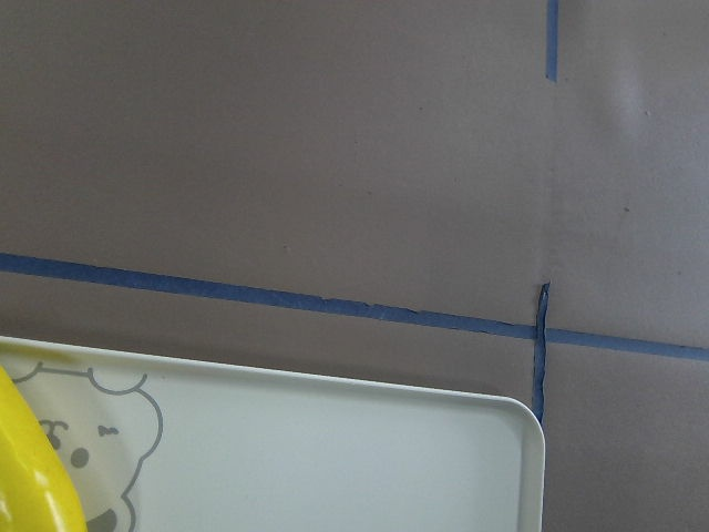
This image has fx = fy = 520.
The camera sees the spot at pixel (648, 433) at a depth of 399 mm.
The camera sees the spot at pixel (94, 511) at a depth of 281 mm.
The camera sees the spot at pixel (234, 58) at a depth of 343 mm.
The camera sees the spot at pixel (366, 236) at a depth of 353 mm.
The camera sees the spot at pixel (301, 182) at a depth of 345 mm.
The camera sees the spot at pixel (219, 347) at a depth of 314 mm.
